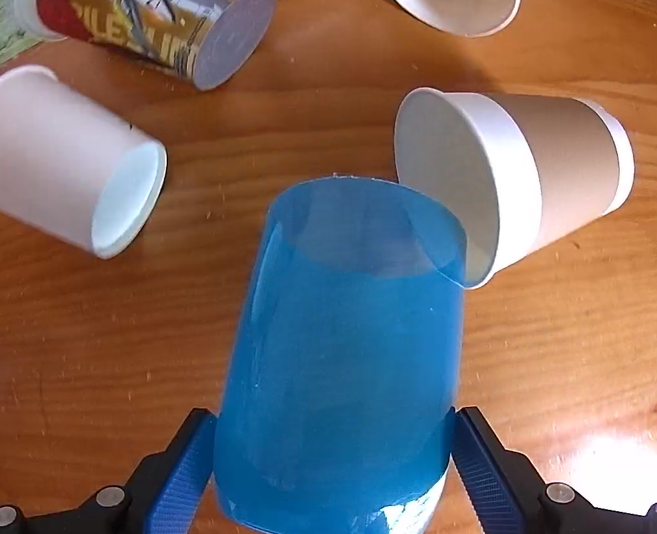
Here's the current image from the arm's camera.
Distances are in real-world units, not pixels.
As the crow flies, the spot at <548, 191> to the spot at <543, 381> is 10.4 cm.
From the look of it, the spot at <641, 277> is 16.9 cm from the camera.
The camera is separated from the spot at <548, 191> by 10.7 cm.
The camera sees the spot at <543, 381> at a depth of 16.6 cm.
The distance from the spot at <428, 124> to the spot at <160, 209> is 12.5 cm.
In camera coordinates, the spot at <359, 508> has a depth of 8.9 cm.
The spot at <428, 124> lies at roughly 12.5 cm from the camera.
